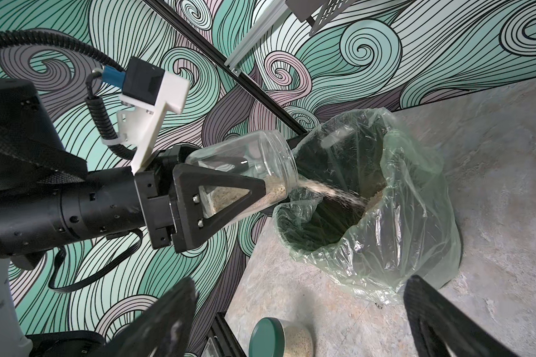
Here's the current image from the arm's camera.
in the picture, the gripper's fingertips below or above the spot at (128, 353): above
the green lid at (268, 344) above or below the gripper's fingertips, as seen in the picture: below
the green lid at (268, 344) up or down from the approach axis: down
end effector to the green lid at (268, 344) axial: 0.148m
